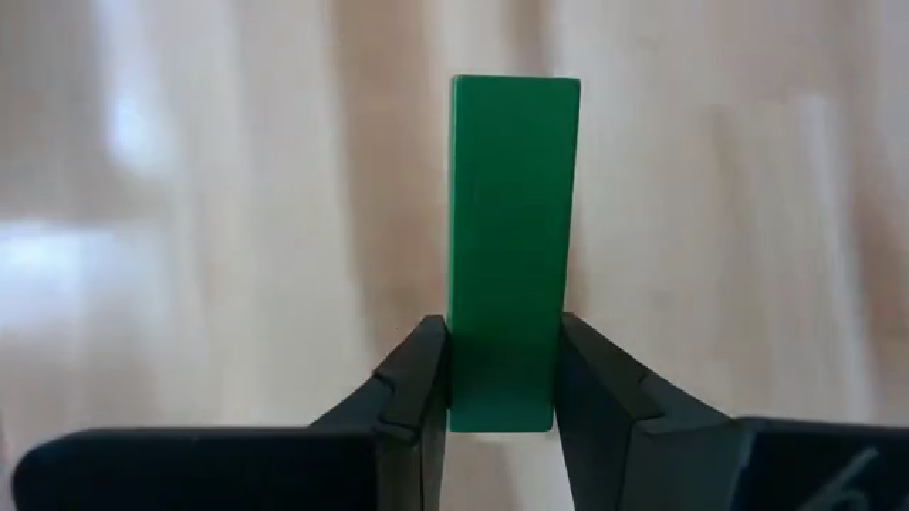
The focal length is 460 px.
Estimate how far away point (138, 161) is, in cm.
20.3
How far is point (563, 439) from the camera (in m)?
0.088
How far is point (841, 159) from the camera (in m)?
0.153
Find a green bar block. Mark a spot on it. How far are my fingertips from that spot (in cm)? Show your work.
Where the fingertips would meet: pixel (500, 340), depth ≈ 11.0 cm
Green bar block: pixel (513, 112), depth ≈ 8.4 cm
Ahead = object depth - fingertip depth = 8.4 - 11.0 = -2.6 cm
Right of the fingertips ≈ 0.0 cm
Down from the fingertips ≈ -4.6 cm
Distance = √(ahead² + right² + down²) = √((-2.6)² + 0.0² + (-4.6)²) = 5.3 cm
